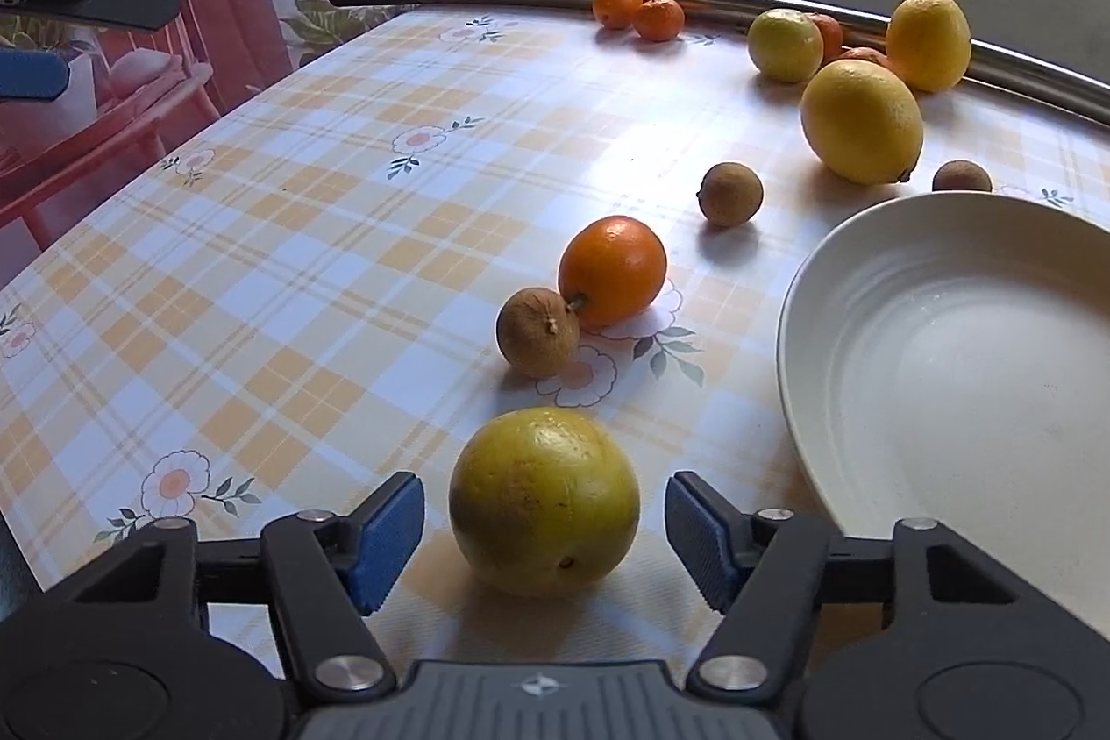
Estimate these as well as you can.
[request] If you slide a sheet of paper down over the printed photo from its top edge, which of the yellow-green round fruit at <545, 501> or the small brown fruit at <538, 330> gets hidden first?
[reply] the small brown fruit
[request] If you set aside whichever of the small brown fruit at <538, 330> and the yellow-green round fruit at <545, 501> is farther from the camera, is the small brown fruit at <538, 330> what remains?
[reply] no
